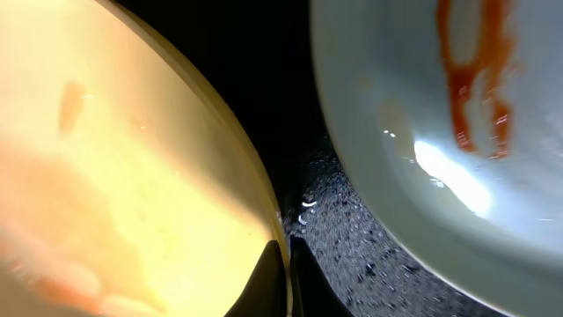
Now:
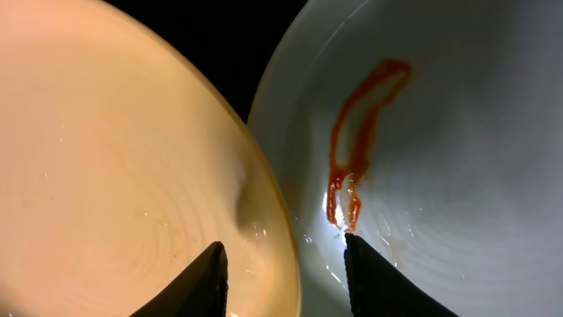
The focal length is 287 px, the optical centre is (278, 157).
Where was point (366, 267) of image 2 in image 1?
on the gripper
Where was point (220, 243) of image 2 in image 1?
on the gripper
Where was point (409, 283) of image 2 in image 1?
on the gripper
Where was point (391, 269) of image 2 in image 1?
on the gripper
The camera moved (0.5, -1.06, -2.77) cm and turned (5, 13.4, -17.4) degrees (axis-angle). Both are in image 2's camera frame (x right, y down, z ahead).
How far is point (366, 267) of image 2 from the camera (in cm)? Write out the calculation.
Same point in image 1: it moves with the camera, so can't triangulate
Estimated depth ≈ 7.4 cm
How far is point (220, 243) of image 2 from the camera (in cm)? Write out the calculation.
Same point in image 1: it moves with the camera, so can't triangulate
Estimated depth ≈ 9.1 cm
